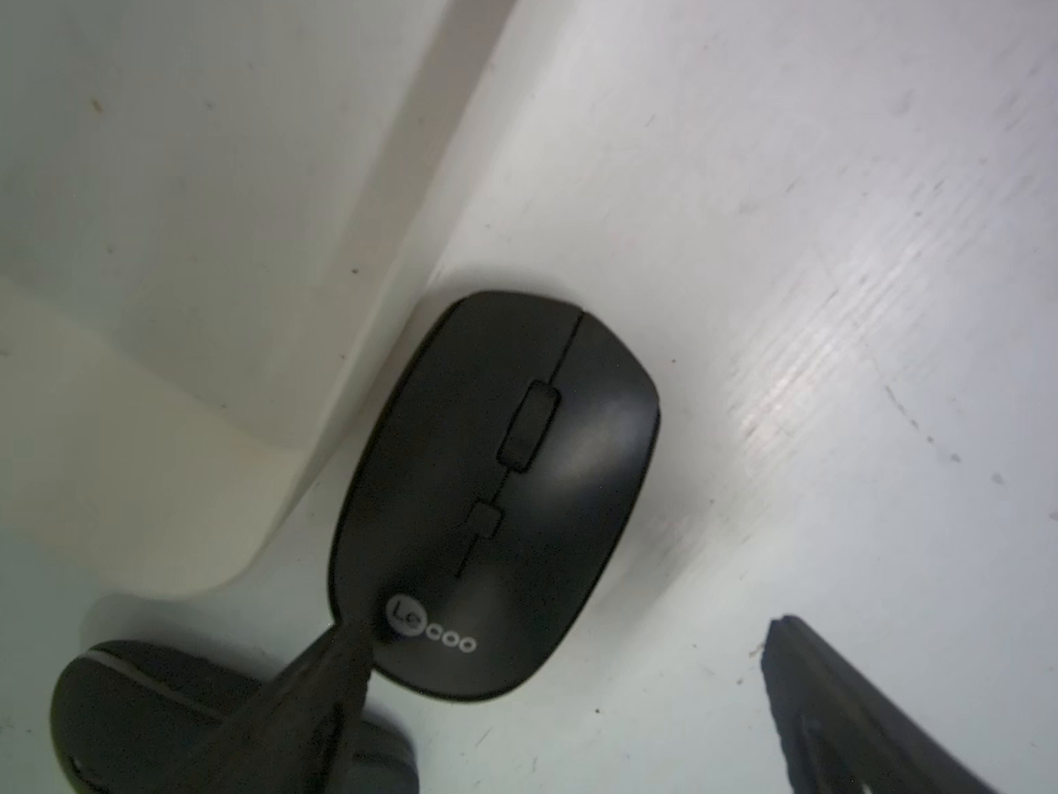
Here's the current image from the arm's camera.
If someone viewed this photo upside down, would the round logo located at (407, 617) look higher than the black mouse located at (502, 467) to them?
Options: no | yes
yes
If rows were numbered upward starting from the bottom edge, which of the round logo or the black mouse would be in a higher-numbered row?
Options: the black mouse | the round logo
the black mouse
